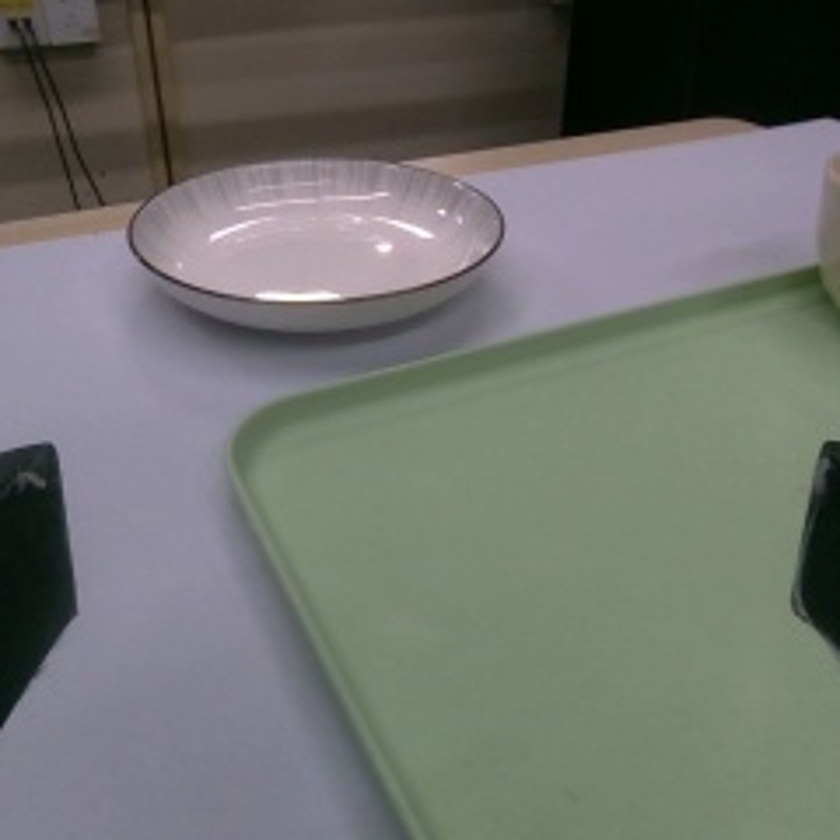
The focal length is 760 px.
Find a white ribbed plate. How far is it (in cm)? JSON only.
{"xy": [313, 236], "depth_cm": 41.6}
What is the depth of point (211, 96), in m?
1.49
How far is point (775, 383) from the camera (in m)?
0.31
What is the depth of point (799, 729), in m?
0.19
